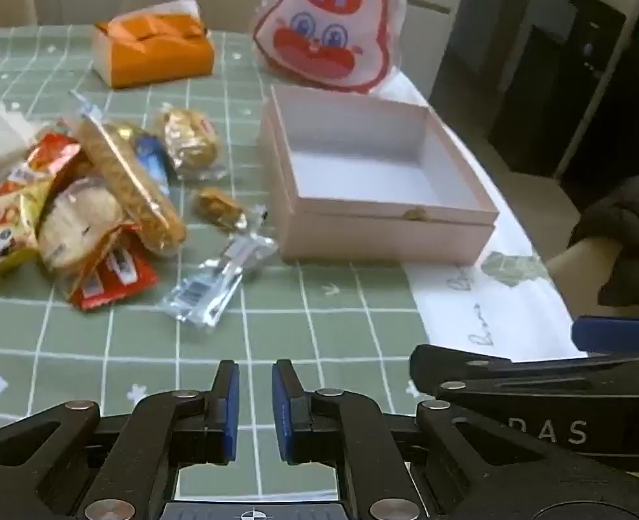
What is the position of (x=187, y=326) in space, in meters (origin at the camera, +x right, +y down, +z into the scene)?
(-0.096, 0.049, 0.343)

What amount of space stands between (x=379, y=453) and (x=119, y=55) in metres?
0.598

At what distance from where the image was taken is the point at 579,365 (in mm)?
119

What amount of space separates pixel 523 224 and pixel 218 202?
6.238 feet

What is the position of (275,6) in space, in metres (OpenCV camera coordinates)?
(-0.054, -0.364, 0.626)

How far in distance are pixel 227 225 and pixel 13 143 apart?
0.802 ft

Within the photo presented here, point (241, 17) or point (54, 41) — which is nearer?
point (54, 41)

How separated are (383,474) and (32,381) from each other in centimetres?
29.3

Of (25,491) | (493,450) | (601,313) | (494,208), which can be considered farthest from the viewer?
(601,313)

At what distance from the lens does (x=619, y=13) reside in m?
1.745

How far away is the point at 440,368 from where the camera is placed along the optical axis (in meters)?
0.162

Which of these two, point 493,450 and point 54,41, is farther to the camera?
point 54,41

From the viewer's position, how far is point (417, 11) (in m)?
1.397

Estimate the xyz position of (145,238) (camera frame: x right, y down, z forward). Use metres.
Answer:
(-0.135, -0.017, 0.359)

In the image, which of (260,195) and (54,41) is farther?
(54,41)

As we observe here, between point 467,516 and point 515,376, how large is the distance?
6.9 centimetres

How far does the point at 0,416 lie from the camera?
0.831 ft

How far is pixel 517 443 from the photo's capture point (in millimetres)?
79

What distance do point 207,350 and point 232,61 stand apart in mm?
515

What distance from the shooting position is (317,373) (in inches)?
13.45

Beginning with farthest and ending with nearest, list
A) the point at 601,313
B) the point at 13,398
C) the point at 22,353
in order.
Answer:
1. the point at 601,313
2. the point at 22,353
3. the point at 13,398

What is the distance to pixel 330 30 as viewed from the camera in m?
0.614

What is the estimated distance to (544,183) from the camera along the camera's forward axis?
2.370 meters
